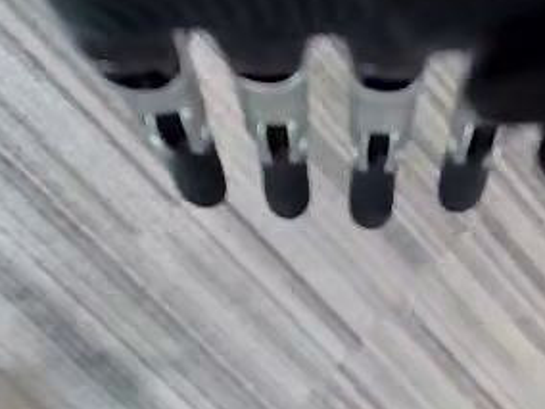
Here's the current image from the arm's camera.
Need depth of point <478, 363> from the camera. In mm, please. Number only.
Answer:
589
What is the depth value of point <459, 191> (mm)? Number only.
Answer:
186
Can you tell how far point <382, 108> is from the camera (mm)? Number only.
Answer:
145
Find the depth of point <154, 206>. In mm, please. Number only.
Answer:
564
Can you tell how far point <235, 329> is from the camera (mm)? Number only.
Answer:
552
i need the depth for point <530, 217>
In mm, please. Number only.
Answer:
642
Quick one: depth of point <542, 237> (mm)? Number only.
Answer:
639
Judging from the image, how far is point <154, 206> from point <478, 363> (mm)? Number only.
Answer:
371
